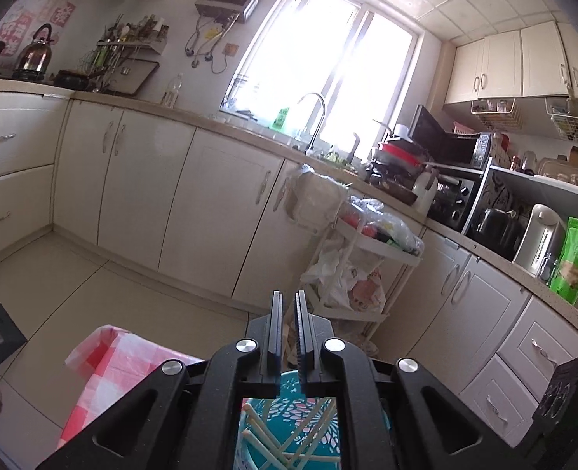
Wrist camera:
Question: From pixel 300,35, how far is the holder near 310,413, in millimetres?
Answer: About 1875 millimetres, straight-line.

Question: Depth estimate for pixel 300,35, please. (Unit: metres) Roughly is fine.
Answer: Roughly 1.23 metres from the viewpoint.

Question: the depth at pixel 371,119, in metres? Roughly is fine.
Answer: I'd estimate 1.40 metres.

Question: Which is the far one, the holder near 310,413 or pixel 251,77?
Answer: That would be pixel 251,77.

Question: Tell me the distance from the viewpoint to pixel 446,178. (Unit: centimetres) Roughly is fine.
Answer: Depth: 112 centimetres.

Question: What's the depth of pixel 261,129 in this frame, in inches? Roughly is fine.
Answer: It's about 53 inches away.

